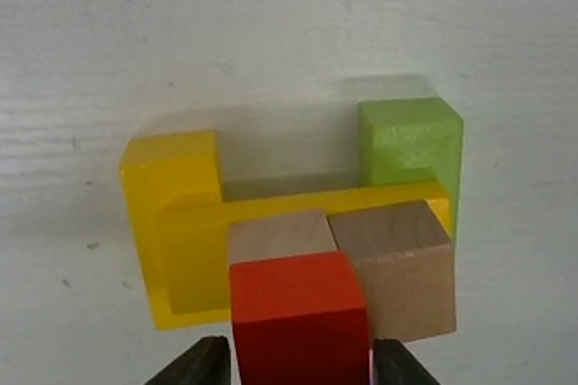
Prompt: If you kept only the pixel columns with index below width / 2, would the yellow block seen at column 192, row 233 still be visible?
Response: yes

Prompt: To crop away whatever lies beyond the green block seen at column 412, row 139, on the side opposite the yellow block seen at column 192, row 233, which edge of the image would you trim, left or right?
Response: right

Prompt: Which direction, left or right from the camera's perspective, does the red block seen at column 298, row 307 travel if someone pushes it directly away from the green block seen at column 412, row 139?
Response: left

